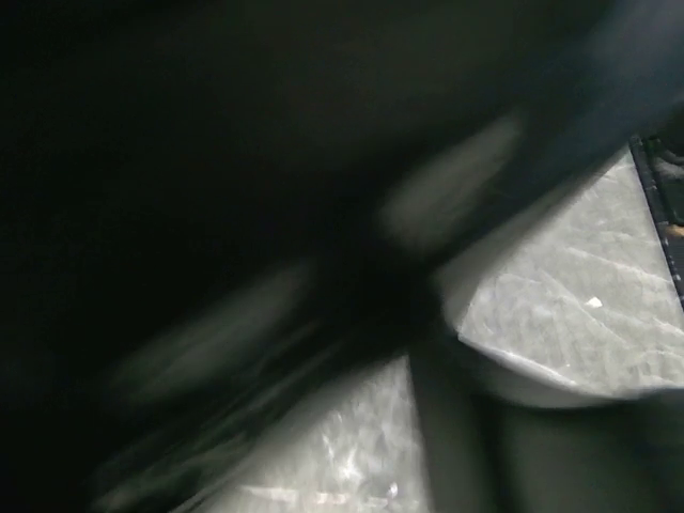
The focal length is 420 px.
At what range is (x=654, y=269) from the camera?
0.392 metres

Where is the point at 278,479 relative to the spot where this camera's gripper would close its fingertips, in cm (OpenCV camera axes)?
(-4.4, 16.1, 18.7)

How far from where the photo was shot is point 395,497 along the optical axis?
0.323 m

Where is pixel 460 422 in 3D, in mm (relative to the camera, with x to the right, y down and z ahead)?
(24, 34, 85)

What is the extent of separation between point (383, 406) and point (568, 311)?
190mm

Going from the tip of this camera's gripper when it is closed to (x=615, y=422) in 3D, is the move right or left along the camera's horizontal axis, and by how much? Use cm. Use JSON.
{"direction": "right", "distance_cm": 3.4}

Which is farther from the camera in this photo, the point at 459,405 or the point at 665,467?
the point at 459,405

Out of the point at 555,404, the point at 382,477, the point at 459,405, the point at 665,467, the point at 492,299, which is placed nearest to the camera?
the point at 665,467

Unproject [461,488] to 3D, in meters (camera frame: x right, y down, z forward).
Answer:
(0.025, 0.047, 0.084)

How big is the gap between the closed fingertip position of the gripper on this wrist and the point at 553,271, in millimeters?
327

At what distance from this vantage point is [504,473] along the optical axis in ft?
0.210

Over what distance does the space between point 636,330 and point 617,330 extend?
0.054 ft

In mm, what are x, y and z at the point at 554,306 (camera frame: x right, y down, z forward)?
(197, 43, 384)

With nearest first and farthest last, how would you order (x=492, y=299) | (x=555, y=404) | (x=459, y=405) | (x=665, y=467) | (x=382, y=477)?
1. (x=665, y=467)
2. (x=555, y=404)
3. (x=459, y=405)
4. (x=382, y=477)
5. (x=492, y=299)

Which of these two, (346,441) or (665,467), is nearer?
(665,467)

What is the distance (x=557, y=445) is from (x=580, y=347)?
368mm

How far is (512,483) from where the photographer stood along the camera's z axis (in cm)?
6.4

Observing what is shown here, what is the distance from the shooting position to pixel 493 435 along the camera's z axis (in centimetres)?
6.7

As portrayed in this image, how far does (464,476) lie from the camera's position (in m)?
0.082

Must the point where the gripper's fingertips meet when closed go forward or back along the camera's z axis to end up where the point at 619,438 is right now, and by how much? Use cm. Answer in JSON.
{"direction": "back", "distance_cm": 10.7}

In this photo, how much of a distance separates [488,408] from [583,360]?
35.0cm

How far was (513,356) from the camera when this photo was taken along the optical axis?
0.366m

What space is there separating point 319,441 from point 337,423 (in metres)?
0.021

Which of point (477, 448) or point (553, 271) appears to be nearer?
point (477, 448)

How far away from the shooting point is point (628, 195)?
0.433m

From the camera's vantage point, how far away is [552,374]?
356 mm

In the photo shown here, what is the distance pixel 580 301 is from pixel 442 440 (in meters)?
0.347
